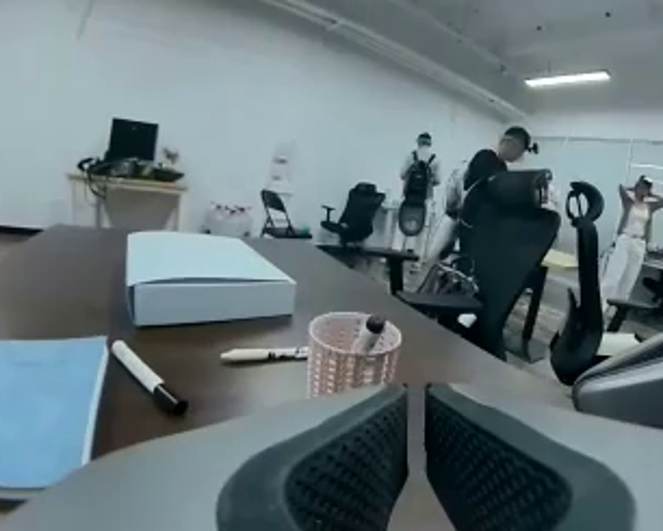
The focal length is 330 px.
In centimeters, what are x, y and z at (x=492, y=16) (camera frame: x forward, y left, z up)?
(336.0, -206.5, 347.1)

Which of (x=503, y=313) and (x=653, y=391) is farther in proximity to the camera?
(x=503, y=313)

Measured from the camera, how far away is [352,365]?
27.4 cm

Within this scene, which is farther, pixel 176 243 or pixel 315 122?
pixel 315 122

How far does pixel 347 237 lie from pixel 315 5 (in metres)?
2.738

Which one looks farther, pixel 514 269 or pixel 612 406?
pixel 514 269

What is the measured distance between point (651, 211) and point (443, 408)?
4.138 m

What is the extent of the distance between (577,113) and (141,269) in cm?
594.1

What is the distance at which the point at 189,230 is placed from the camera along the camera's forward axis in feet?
11.757

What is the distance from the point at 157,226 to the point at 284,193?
4.750ft

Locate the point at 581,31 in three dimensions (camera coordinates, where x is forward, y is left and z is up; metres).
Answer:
(2.899, -3.257, 3.213)

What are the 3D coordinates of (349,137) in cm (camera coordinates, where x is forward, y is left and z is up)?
(404.8, -19.1, 164.4)

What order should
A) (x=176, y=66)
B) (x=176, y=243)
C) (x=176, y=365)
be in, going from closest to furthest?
(x=176, y=365) → (x=176, y=243) → (x=176, y=66)

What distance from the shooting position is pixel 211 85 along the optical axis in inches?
128.57

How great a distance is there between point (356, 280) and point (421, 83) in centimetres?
451.3

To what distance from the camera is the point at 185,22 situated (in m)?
2.952

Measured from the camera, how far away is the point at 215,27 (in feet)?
10.116

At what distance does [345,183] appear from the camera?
4206mm

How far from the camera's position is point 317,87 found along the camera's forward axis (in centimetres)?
370.0

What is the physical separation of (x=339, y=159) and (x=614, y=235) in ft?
13.255

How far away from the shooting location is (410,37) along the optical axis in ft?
12.254

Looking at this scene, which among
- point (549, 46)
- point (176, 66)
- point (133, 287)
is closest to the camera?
point (133, 287)

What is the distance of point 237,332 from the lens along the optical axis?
1.601 feet
